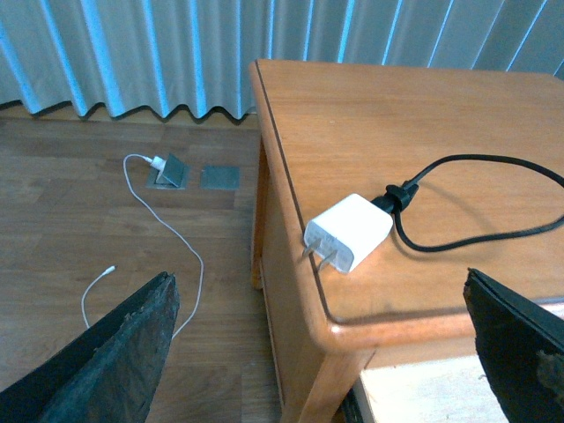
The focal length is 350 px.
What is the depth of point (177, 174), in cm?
114.2
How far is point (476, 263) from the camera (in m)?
0.25
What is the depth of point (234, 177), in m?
1.17
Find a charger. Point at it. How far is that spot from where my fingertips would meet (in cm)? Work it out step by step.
Where the fingertips would meet: at (312, 290), depth ≈ 10.2 cm
Charger: at (349, 229), depth ≈ 22.5 cm
Forward = object depth − fingertip depth = 22.5 − 10.2 = 12.3 cm
Right of the fingertips ≈ 3.4 cm
Down from the fingertips ≈ -1.3 cm
Total distance = √(forward² + right² + down²) = √(12.3² + 3.4² + (-1.3)²) = 12.8 cm
